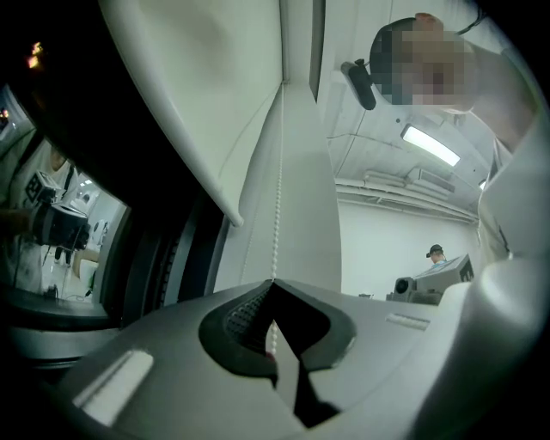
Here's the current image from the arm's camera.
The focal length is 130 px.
Query: I need the actual distance from the spot at 202,290 to the spot at 242,241, not the on-screen one.
Result: About 11.2 centimetres
Query: What's the camera's distance to the spot at 242,241?
Result: About 24.7 centimetres
Query: How far into the scene is the spot at 313,239, counting from the camera?
Result: About 24.1 centimetres
Query: The spot at 228,305 is how far from the camera?
Result: About 6.4 centimetres
Query: whats closer to the camera the spot at 202,290 or the spot at 354,284
Result: The spot at 202,290
Query: Please tell me the depth of the spot at 183,287 as seen from the camera.
Result: About 17.8 centimetres
